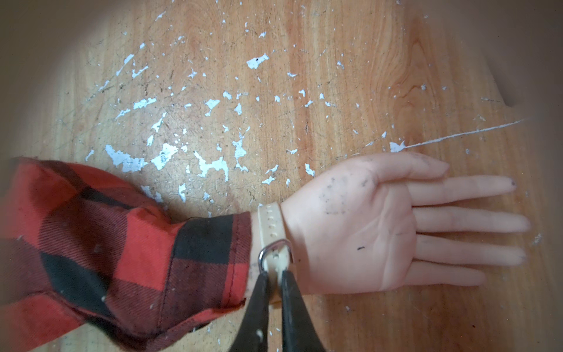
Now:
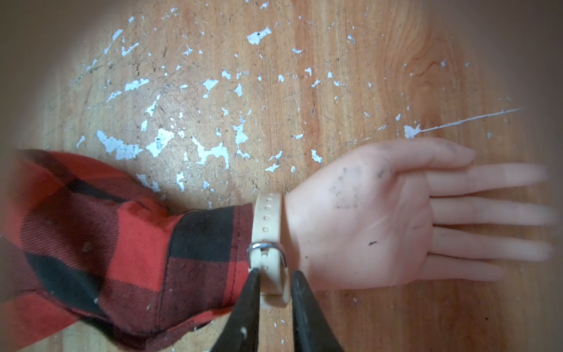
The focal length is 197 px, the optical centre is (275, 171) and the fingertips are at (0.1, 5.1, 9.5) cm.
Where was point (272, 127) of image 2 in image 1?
[269, 143]
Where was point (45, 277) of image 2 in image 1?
[56, 277]
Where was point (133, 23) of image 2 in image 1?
[144, 49]
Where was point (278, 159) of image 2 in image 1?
[274, 172]
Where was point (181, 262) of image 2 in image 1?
[184, 262]
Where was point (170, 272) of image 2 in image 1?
[173, 272]
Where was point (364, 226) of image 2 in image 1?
[352, 232]
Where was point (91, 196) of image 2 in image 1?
[102, 203]
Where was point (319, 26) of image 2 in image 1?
[311, 53]
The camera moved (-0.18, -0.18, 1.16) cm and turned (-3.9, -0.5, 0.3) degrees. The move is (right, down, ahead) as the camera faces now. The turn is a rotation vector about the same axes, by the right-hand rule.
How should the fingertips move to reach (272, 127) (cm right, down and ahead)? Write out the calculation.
Match in image 1: (269, 143)
Lens distortion: small
Corrected for the turn = (269, 143) rotated by (3.9, 0.5, -0.3) degrees = (270, 129)
Parallax in x = 270 − 272 = -2 px, too small to triangulate
Estimated depth ≈ 15.6 cm
Right of the camera ≈ -0.2 cm
Down from the camera ≈ -3.2 cm
Offset = (right, down, depth) − fingertips = (-0.2, -3.2, 15.6) − (0.1, 5.1, 9.5) = (-0.3, -8.3, 6.1) cm
Is that point where the fingertips would close? no
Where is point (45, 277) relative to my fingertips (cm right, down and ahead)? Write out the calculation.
Match in image 1: (56, 277)
Lens distortion: small
Corrected for the turn = (56, 277) rotated by (3.9, 0.5, -0.3) degrees = (67, 260)
Parallax in x = 67 − 45 = 22 px
Pixels from centre = 67 − 275 = -208 px
Depth = (focal length × move right − pixels from centre × move ahead) / parallax = (197 × (-0.18) − (-208) × 1.16) / 22 = (-35.46 − (-241.28)) / 22 = 205.82 / 22 = 9.4 cm
Right of the camera ≈ -11.0 cm
Down from the camera ≈ 4.7 cm
Offset = (right, down, depth) − fingertips = (-11.0, 4.7, 9.4) − (0.1, 5.1, 9.5) = (-11.1, -0.4, -0.1) cm
Is that point where the fingertips would close? no
